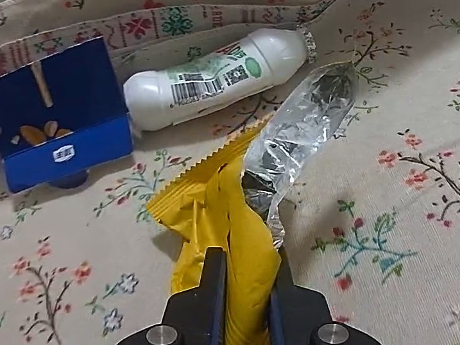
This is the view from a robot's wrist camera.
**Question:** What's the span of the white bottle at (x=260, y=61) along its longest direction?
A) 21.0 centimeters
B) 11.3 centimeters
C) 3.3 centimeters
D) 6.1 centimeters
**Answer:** B

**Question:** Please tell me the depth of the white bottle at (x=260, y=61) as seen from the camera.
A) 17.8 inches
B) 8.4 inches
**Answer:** B

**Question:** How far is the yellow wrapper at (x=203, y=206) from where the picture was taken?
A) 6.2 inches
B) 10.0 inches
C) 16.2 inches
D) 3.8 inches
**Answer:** A

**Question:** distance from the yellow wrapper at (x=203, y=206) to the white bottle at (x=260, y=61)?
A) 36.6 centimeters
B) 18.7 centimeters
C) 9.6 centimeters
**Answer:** C

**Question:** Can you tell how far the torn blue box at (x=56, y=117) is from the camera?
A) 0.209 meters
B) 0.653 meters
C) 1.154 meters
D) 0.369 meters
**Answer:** A

